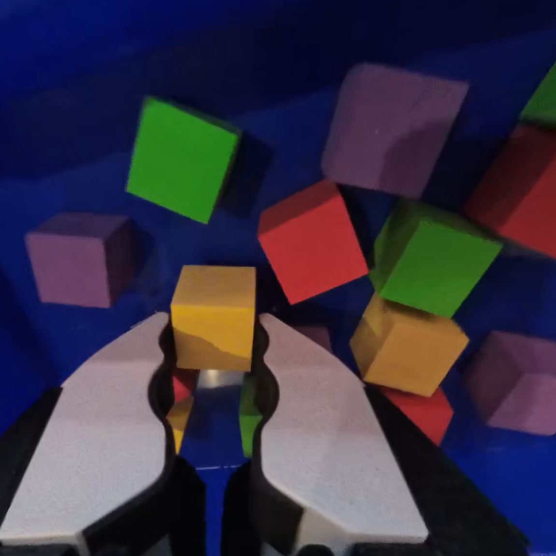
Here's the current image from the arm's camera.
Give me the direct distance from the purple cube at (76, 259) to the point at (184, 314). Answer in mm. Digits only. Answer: 41
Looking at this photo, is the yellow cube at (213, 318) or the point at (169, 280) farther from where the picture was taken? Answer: point at (169, 280)
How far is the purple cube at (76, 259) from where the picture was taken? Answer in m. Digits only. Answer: 0.119
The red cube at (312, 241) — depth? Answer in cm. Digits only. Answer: 12.0
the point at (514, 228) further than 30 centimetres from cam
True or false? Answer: False
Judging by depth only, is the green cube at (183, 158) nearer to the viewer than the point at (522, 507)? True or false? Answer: True
